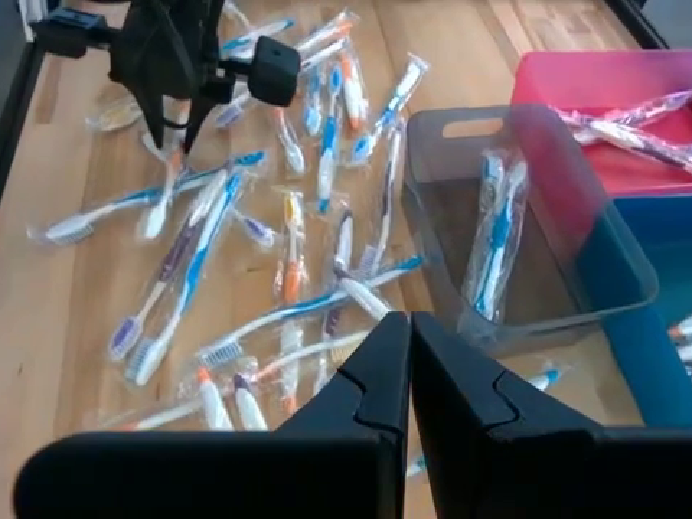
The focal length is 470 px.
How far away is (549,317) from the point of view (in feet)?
1.225

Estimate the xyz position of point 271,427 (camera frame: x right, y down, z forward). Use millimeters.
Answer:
(-49, 111, 314)

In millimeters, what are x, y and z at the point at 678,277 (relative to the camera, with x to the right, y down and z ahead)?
(298, 16, 401)

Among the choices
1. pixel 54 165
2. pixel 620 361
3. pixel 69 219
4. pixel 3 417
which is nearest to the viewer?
pixel 3 417

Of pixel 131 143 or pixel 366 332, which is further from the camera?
pixel 131 143

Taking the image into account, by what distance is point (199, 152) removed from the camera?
0.439 m

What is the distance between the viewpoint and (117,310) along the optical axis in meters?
0.356

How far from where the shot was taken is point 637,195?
366mm

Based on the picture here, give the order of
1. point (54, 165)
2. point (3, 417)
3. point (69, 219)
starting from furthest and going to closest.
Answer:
point (54, 165), point (69, 219), point (3, 417)

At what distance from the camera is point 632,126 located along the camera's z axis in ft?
1.589

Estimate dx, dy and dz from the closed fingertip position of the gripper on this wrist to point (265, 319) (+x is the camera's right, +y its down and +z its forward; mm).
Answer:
(-75, 26, 240)

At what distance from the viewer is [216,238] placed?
38.9 centimetres

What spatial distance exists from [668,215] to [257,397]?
0.370 m

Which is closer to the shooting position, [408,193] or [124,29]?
[124,29]

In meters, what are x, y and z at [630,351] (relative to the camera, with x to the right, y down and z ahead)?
(0.213, 0.069, 0.338)

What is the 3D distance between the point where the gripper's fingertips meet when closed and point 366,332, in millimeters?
240

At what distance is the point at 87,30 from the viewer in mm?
344

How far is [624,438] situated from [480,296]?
0.319 metres

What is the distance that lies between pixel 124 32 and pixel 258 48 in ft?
0.316

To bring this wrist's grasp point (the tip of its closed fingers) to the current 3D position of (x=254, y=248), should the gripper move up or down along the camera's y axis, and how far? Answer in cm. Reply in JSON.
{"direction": "up", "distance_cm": 2.6}

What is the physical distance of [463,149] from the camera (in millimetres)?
417

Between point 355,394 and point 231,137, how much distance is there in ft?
1.381

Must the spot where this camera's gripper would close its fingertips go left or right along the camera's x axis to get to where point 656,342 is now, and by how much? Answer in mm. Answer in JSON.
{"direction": "right", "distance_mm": 197}

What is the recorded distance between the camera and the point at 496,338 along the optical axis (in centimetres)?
30.9

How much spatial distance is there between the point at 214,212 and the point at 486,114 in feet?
0.798

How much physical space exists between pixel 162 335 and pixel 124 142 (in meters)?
0.207

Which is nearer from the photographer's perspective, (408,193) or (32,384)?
(32,384)
